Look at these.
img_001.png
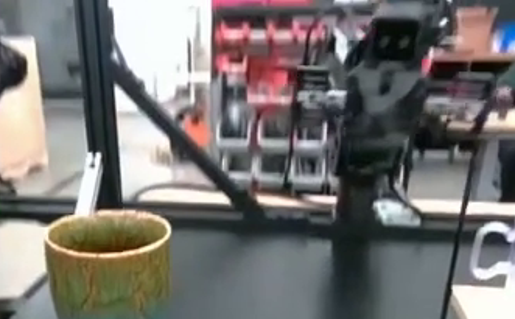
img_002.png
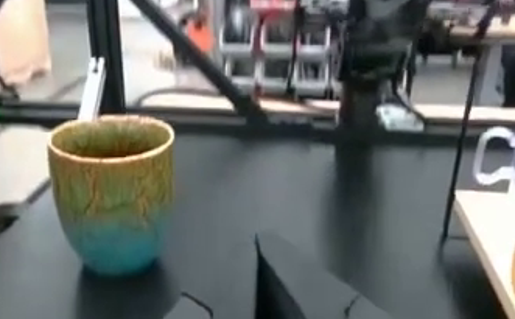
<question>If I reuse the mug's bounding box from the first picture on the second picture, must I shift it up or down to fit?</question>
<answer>up</answer>
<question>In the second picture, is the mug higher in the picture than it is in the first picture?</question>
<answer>yes</answer>
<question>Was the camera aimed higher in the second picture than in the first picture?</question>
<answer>no</answer>
